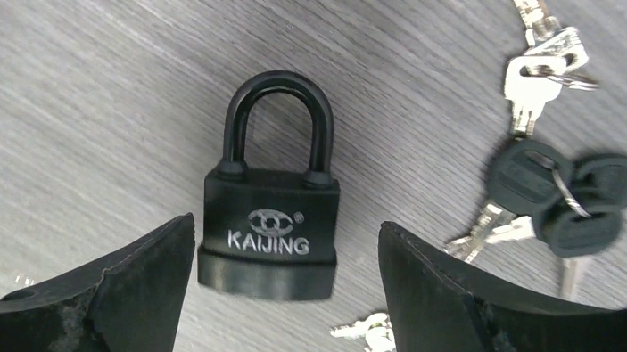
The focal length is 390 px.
Operator: If the frame were rotated by two half-turns, where would the key at (x=531, y=90) sit relative to the padlock, right or left?
Robot: right
Operator: If the image were flipped left-to-right, on which side of the padlock would the key at (x=531, y=90) be, left or right?
Robot: left
Operator: Moving your eyes downward from the top of the picture, which do you hit first: the key at (x=531, y=90) or the padlock?
Robot: the key
